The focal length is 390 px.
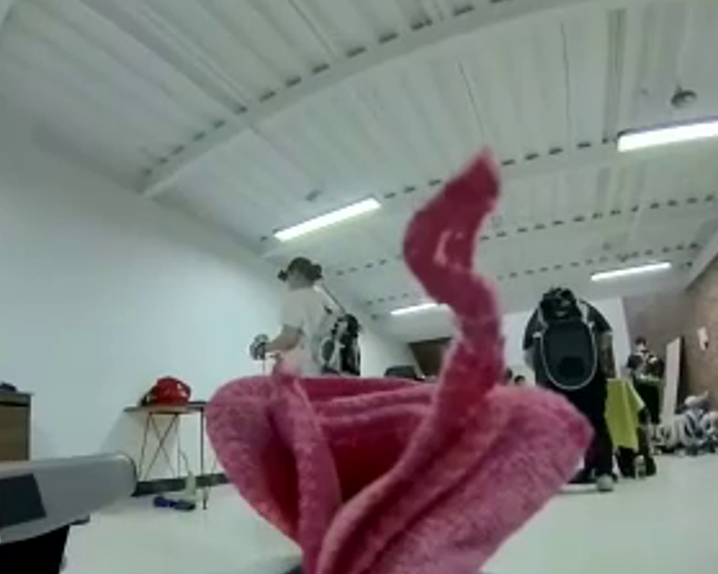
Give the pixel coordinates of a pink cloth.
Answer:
[369, 554]

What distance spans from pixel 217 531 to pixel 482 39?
339.5 centimetres

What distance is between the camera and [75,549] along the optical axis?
1217mm

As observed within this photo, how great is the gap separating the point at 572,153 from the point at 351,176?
2.11 metres

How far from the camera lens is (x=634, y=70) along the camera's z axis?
252.0cm

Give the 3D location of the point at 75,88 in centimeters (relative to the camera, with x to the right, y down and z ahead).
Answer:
(-202.8, -154.4, 243.9)

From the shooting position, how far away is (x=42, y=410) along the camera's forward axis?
7.382 ft

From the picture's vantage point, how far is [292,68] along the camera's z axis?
8.803ft

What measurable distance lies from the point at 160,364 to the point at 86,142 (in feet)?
6.77

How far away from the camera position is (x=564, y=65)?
258.6 cm

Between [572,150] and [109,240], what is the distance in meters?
4.25

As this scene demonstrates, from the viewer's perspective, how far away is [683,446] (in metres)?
3.31

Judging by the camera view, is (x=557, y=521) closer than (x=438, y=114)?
Yes

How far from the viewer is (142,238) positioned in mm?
3439

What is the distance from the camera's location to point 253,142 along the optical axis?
10.806 feet

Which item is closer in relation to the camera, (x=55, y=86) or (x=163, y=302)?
(x=55, y=86)

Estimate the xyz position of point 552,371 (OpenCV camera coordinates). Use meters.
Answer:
(1.174, 0.480, 2.185)

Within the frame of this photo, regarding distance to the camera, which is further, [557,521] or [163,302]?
[163,302]
